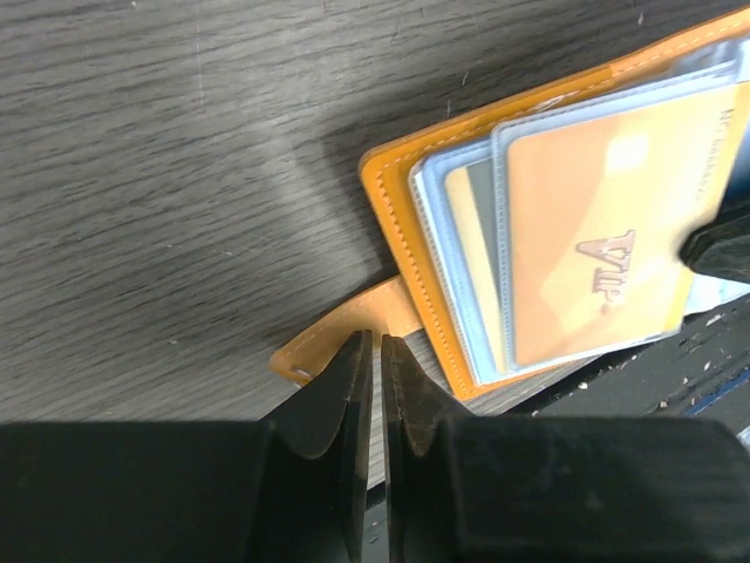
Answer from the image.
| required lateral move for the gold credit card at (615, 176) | Right. |
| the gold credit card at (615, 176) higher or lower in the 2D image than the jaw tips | Higher. |
